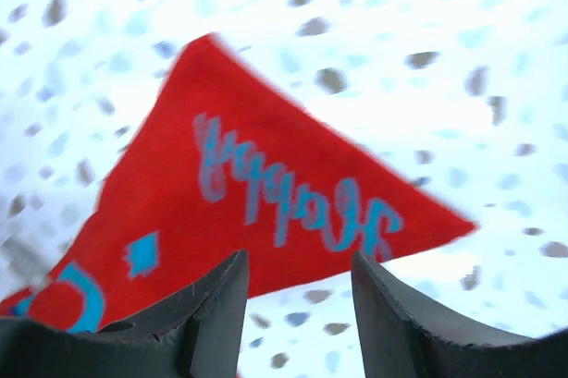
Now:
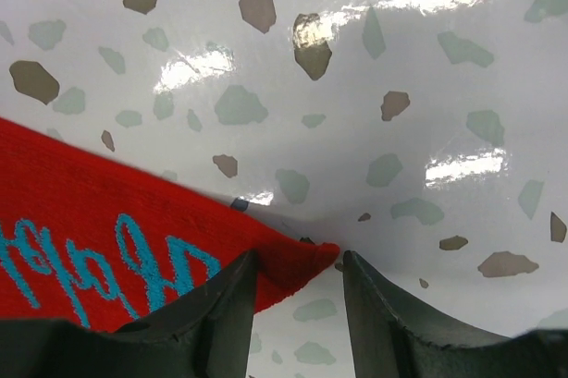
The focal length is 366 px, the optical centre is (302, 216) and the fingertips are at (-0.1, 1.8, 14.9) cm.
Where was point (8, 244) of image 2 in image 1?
[260, 176]
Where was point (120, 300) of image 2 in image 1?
[320, 231]
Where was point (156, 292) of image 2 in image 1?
[351, 231]
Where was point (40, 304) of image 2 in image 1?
[256, 220]
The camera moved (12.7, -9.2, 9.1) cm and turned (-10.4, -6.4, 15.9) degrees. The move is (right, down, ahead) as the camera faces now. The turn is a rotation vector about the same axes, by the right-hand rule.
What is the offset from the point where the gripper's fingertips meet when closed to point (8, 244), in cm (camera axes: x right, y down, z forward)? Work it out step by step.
In image 1: (260, 176)
Lens distortion: small
Corrected for the turn = (260, 176) rotated by (10.4, 6.4, -15.9) degrees = (281, 116)
Parallax in x = 281 - 8 = 273 px
Pixels from centre = 281 - 302 = -21 px
Depth = (focal length × move right - pixels from centre × move ahead) / parallax = (366 × 12.7 - (-21) × 9.1) / 273 = (4648.2 - (-191.1)) / 273 = 4839.3 / 273 = 17.7 cm
Right of the camera ≈ -14.5 cm
Down from the camera ≈ 1.4 cm
Offset = (right, down, depth) - fingertips = (-14.5, 1.4, 17.7) - (-0.1, 1.8, 14.9) = (-14.4, -0.4, 2.8) cm
If I closed now, would that point be between the fingertips? no
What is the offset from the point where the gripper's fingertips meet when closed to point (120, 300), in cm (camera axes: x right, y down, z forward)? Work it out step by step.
In image 1: (320, 231)
Lens distortion: small
Corrected for the turn = (320, 231) rotated by (10.4, 6.4, -15.9) degrees = (356, 153)
Parallax in x = 356 - 120 = 236 px
Pixels from centre = 356 - 302 = 54 px
Depth = (focal length × move right - pixels from centre × move ahead) / parallax = (366 × 12.7 - 54 × 9.1) / 236 = (4648.2 - 491.4) / 236 = 4156.8 / 236 = 17.6 cm
Right of the camera ≈ -8.9 cm
Down from the camera ≈ 4.1 cm
Offset = (right, down, depth) - fingertips = (-8.9, 4.1, 17.6) - (-0.1, 1.8, 14.9) = (-8.8, 2.3, 2.7) cm
If I closed now, would that point be between the fingertips? no
